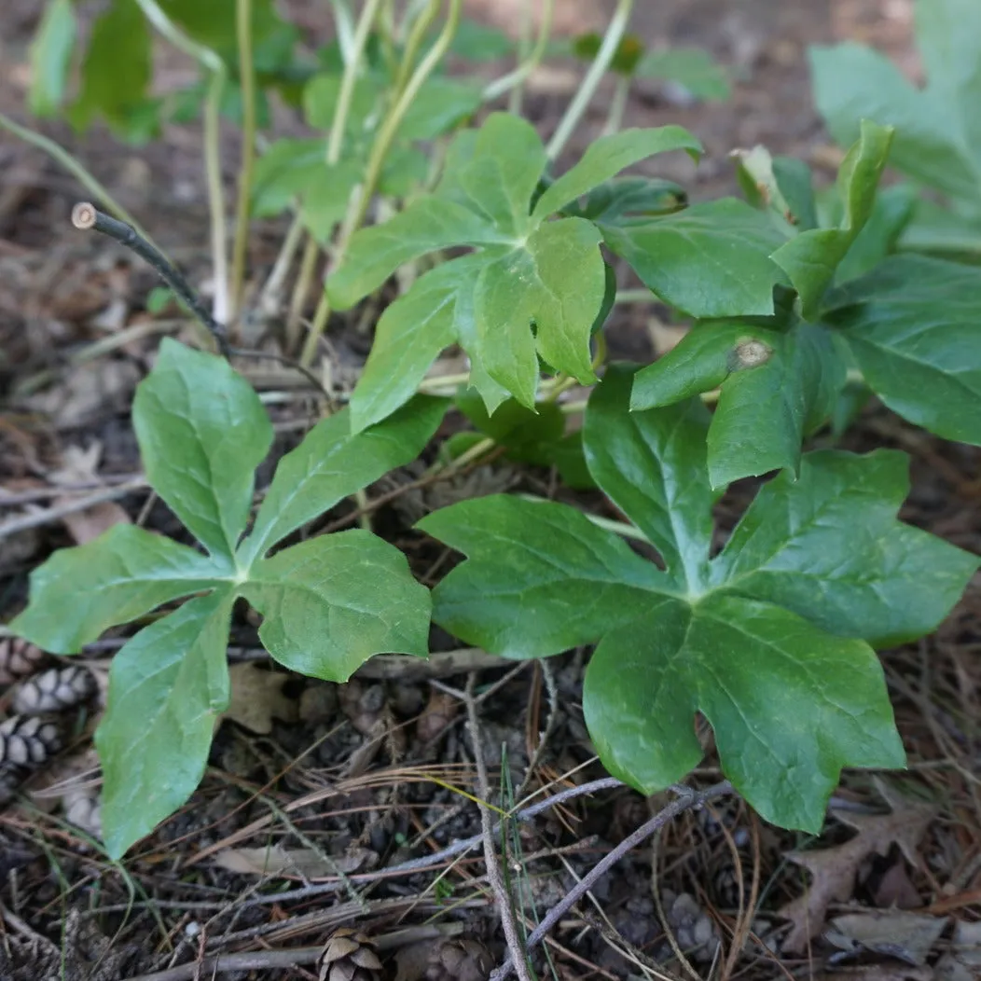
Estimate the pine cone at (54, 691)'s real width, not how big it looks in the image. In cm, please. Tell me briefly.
Just about 2.1 cm.
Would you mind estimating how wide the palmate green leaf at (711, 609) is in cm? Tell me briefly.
Close to 22.3 cm.
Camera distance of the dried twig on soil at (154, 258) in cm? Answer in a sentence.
Its depth is about 53.2 cm.
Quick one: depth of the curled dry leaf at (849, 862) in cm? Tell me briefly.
Depth: 52.0 cm.
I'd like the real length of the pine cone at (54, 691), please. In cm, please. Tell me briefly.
4.1 cm or so.
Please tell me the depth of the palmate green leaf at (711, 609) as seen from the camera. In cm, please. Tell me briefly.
Around 52.2 cm.
